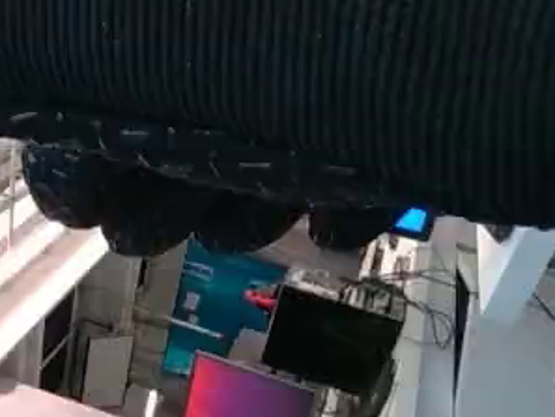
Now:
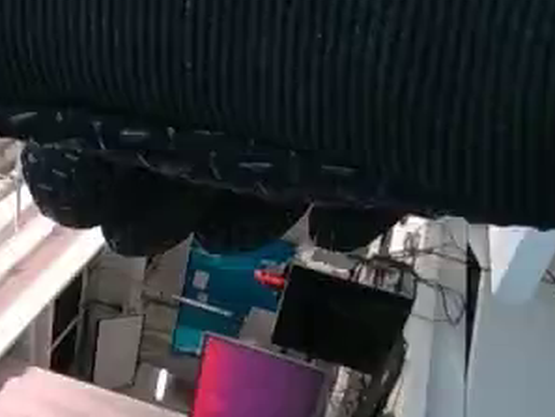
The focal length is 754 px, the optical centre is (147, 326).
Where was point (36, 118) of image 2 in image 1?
on the gripper
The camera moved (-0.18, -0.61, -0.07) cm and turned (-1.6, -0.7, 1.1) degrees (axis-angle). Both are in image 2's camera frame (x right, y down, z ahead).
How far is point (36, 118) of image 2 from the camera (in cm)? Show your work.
Match in image 1: it moves with the camera, so can't triangulate
Estimated depth ≈ 7.8 cm
